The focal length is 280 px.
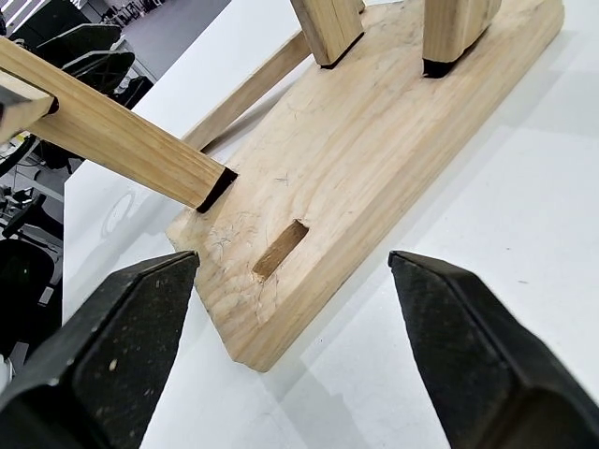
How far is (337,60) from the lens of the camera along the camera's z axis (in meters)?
0.20

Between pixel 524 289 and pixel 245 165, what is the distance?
172mm

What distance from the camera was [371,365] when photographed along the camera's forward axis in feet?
0.39

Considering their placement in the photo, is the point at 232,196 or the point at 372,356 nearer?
the point at 372,356

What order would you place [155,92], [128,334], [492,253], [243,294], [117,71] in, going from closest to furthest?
[128,334] → [492,253] → [243,294] → [117,71] → [155,92]

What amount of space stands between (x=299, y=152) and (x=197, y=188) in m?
0.07

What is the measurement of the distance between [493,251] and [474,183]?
1.42 inches

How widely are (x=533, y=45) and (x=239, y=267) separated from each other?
0.19m

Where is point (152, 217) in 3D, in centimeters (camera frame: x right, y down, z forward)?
(-15.3, -2.7, 30.4)

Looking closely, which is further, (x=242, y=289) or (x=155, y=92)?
(x=155, y=92)

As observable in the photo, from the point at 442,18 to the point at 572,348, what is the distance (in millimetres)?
142

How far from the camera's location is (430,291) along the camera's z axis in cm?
7.4

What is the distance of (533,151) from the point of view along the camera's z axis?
0.416 feet

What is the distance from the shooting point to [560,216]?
109 millimetres

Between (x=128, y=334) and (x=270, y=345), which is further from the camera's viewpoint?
(x=270, y=345)

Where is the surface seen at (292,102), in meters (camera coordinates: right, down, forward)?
(-0.003, -0.104, 0.210)

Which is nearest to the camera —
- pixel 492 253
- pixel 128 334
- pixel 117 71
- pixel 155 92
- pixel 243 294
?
pixel 128 334

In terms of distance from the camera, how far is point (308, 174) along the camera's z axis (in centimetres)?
16.3

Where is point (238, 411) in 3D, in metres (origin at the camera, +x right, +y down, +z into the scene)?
(-0.028, 0.083, 0.141)

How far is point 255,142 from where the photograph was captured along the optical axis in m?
0.21

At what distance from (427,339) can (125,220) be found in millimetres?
356

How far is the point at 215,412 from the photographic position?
0.15 metres

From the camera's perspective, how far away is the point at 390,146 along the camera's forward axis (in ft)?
0.46
